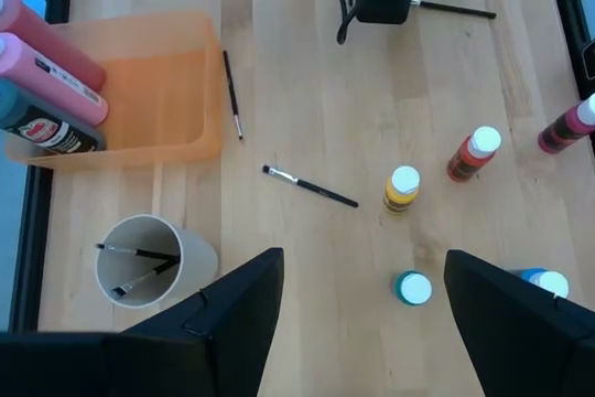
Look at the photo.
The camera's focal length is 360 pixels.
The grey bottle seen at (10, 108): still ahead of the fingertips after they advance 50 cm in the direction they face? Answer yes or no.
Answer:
No.
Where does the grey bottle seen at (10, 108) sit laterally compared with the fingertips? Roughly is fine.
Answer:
Close to 34 cm to the left.
